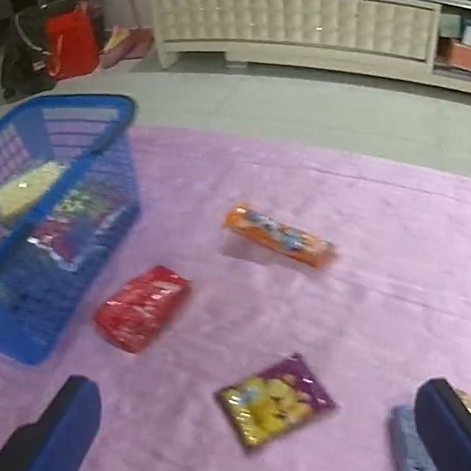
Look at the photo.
Which one is farther, camera-wise: the red packet located at [149, 301] or the blue plastic basket?
Answer: The red packet.
The red packet located at [149, 301] — how long is it? No need to be exact.
Answer: Approx. 85 mm.
